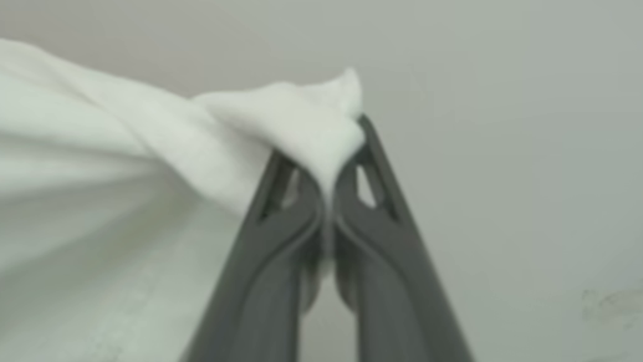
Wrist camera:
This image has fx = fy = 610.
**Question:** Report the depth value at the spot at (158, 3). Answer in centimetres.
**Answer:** 40.7 centimetres

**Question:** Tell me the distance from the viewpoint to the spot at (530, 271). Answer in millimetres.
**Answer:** 573 millimetres

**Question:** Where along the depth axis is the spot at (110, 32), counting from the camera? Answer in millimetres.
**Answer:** 415 millimetres

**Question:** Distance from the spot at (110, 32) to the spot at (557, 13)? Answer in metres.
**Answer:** 0.321 metres

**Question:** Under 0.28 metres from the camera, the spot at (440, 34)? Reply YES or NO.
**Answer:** NO

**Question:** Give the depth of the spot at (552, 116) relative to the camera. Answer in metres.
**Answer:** 0.481 metres

